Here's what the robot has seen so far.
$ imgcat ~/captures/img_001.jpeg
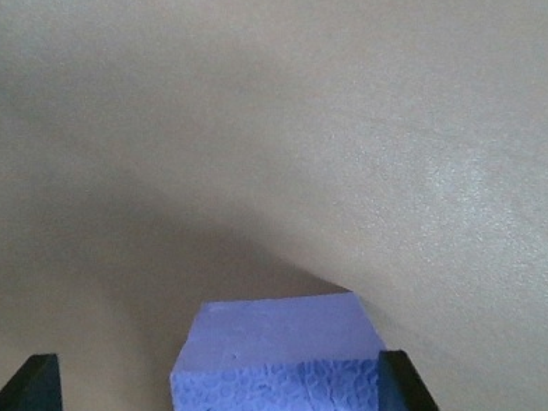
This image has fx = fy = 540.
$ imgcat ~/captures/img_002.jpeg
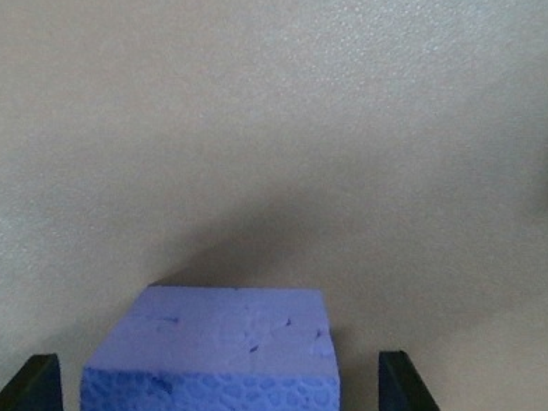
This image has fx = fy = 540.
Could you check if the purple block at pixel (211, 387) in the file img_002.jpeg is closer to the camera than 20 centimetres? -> Yes.
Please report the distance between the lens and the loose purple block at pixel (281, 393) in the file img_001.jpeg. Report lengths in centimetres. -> 15.0
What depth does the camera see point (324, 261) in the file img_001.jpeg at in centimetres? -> 20.8
